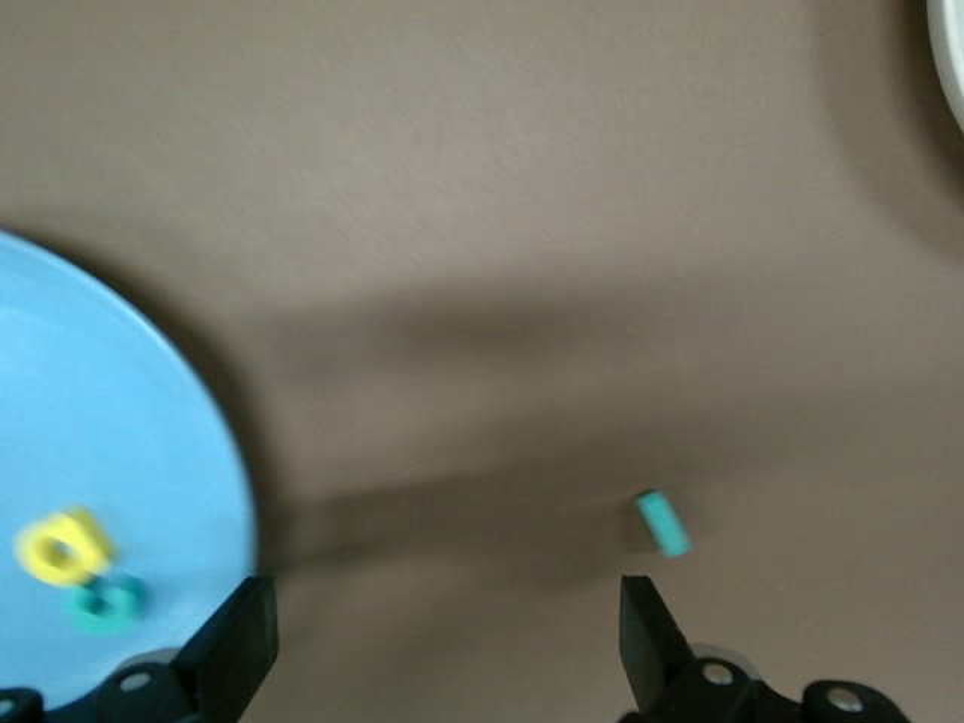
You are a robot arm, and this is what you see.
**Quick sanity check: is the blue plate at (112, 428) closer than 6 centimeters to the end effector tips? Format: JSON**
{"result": false}

